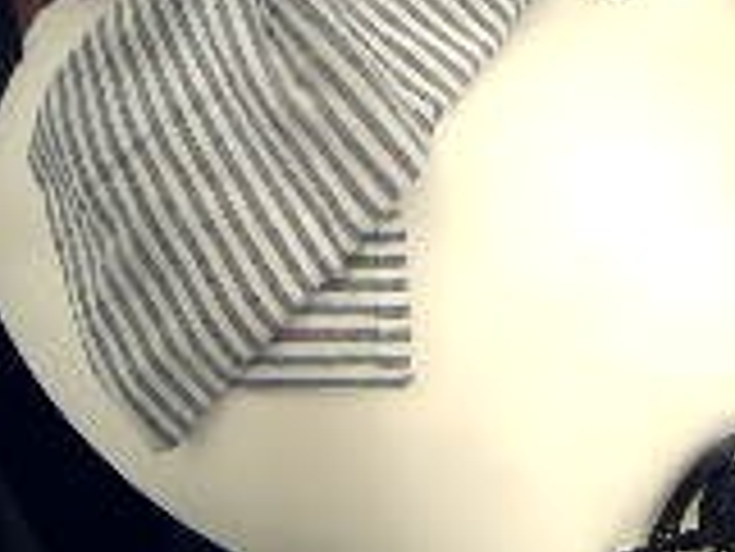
How far away from the viewer does the point at 294,6 sit? I need it in cm. A rough figure will do. 12
Depth estimate for the point at 495,426, please. I need it in cm. A rough figure will do. 17
Guess how far the point at 417,481 is from the lens. I need it in cm. A rough figure will do. 17
